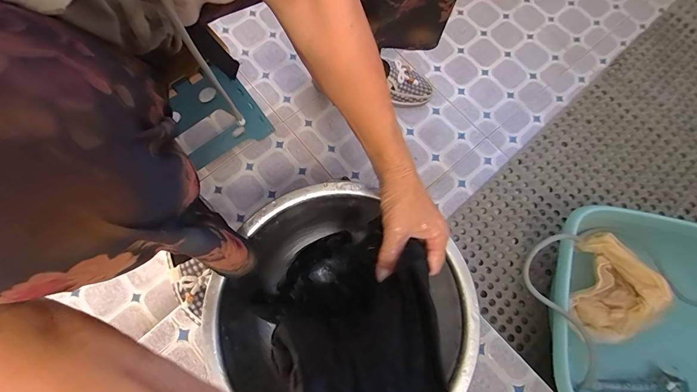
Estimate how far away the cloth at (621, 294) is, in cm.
53.6
